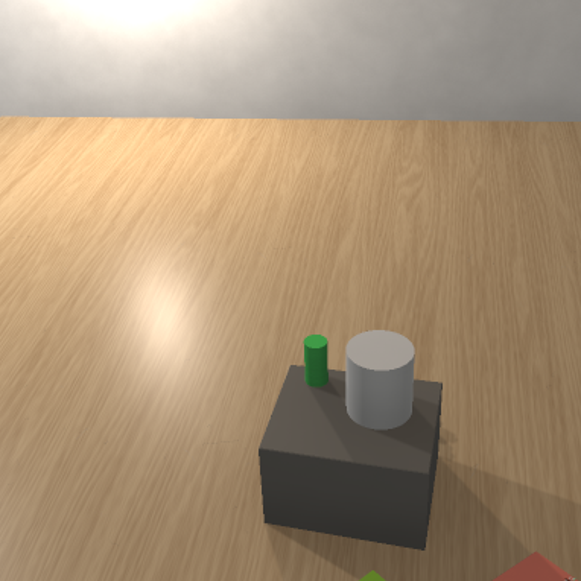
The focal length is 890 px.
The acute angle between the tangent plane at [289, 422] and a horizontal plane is 0 degrees.
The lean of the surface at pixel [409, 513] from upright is 0 degrees.
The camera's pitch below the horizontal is 33 degrees.
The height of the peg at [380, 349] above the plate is 3.9 cm.
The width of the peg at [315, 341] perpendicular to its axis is 1.3 cm.
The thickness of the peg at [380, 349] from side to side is 3.5 cm.
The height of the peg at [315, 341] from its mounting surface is 2.7 cm.
